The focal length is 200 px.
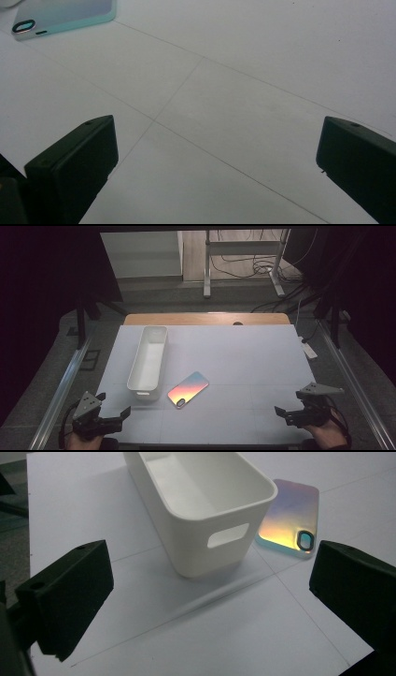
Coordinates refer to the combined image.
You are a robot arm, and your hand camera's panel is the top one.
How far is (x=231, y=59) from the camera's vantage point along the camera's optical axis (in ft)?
0.735

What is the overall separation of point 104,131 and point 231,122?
0.129 m

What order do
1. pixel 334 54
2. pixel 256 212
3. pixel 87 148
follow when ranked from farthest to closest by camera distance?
pixel 334 54
pixel 256 212
pixel 87 148

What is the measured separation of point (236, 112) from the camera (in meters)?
0.194

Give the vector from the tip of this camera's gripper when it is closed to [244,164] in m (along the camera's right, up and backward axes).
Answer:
(0.031, -0.036, -0.059)

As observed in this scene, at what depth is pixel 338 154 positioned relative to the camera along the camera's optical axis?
81mm

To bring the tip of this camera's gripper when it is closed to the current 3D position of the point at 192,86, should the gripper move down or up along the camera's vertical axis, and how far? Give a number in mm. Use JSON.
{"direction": "up", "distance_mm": 36}

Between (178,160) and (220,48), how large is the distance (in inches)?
5.34

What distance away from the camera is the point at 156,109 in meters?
0.206

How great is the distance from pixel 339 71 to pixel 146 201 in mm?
220

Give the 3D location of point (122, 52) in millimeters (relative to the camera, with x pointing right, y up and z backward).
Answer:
(-91, 74, -249)

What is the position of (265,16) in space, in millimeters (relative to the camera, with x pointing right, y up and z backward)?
(85, 119, -249)

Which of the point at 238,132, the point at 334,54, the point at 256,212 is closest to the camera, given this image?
the point at 256,212

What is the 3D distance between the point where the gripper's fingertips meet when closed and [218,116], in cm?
8.3

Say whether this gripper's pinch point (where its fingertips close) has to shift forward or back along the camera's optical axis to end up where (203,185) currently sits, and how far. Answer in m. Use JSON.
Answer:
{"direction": "forward", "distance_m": 0.055}

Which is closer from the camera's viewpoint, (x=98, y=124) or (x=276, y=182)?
(x=98, y=124)

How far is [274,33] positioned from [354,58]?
3.37 inches

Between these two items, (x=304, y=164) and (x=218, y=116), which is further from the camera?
(x=218, y=116)

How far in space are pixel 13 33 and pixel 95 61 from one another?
139mm

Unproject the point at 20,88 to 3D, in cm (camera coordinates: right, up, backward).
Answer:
(-21.1, 2.9, -24.1)

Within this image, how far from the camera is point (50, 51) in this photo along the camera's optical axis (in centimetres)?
26.5

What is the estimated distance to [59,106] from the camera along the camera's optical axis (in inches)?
8.74

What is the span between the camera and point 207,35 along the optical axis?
24.5 centimetres

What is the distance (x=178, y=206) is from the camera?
162 millimetres

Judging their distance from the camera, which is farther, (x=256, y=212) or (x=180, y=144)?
(x=180, y=144)

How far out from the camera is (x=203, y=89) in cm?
21.0

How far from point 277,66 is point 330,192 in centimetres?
12.6
